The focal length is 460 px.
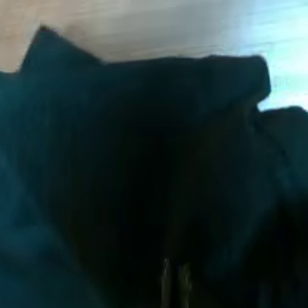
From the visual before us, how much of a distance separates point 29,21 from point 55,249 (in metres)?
0.121

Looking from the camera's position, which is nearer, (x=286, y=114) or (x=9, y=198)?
(x=286, y=114)

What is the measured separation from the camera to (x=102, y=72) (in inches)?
9.29

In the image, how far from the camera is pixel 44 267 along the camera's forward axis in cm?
24.8

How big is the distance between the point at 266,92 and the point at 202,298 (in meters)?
0.170

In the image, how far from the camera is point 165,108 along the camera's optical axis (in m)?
0.229

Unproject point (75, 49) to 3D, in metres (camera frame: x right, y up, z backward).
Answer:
(-0.041, 0.056, -0.244)

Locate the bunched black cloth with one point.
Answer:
[134,159]

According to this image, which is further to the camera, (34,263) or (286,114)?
(34,263)

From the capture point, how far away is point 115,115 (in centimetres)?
23.3

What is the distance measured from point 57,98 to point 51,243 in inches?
2.93

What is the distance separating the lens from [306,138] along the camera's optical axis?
221mm

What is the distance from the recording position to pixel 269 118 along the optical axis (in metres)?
0.226

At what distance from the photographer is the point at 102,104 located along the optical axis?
0.234m

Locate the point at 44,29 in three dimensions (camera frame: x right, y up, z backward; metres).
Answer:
(-0.058, 0.067, -0.246)

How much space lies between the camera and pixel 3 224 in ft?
0.824

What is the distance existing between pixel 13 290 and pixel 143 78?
0.432 feet
